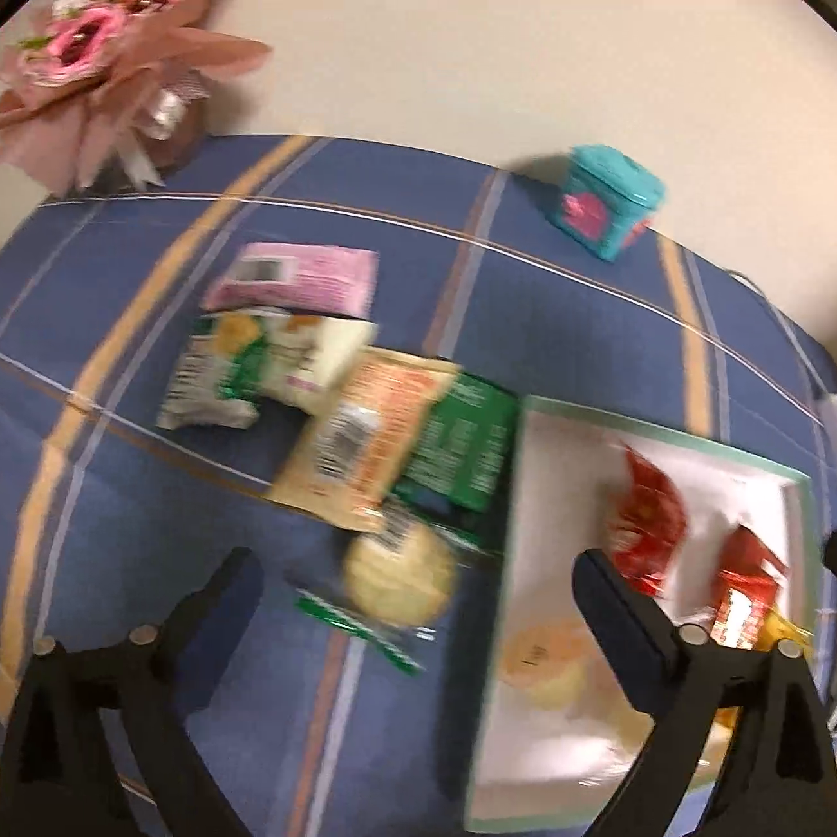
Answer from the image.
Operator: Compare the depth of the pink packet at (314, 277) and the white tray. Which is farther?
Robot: The pink packet.
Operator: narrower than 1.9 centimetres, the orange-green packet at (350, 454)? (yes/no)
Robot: No.
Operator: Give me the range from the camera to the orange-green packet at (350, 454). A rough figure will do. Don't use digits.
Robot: Seventeen centimetres.
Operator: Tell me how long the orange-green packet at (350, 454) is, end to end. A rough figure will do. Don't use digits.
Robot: Nine centimetres.
